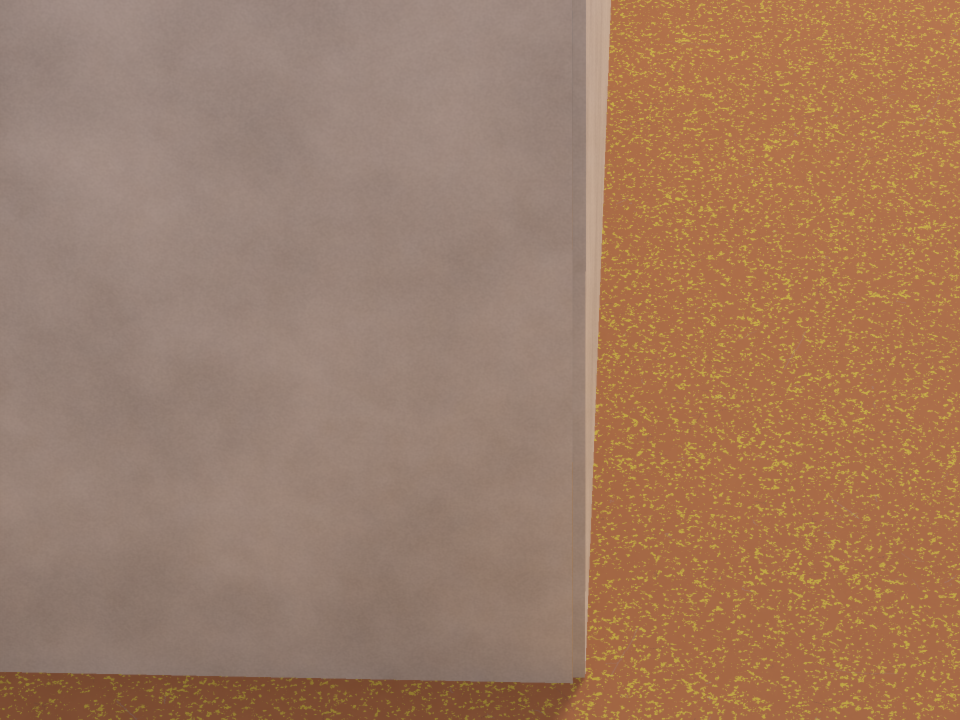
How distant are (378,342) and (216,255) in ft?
0.165

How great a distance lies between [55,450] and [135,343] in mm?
44

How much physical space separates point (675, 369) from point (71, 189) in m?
0.279

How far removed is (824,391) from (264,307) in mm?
252

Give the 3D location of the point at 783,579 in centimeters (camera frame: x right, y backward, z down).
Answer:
(9.1, -102.1, 6.6)

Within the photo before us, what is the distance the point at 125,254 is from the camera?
906 millimetres

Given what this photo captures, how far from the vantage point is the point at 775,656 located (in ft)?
3.256

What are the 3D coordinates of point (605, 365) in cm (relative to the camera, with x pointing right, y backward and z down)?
(4.1, -111.4, 0.2)

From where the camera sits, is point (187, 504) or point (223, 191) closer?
point (223, 191)

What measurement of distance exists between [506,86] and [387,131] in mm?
34

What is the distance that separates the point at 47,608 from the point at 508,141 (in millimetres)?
207

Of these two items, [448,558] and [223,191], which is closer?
[223,191]

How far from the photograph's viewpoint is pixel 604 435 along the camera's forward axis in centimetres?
108.2

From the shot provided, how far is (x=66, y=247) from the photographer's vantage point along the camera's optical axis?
90.6cm

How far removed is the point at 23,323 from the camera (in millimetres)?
921

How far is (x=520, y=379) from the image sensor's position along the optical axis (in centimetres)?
92.3

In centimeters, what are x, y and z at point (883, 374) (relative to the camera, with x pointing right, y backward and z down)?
(13.1, -110.7, 0.5)

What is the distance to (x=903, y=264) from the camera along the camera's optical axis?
1159mm

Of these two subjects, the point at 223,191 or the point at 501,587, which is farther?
the point at 501,587

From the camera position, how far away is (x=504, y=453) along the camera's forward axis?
0.938 m

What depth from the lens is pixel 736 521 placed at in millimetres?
1045
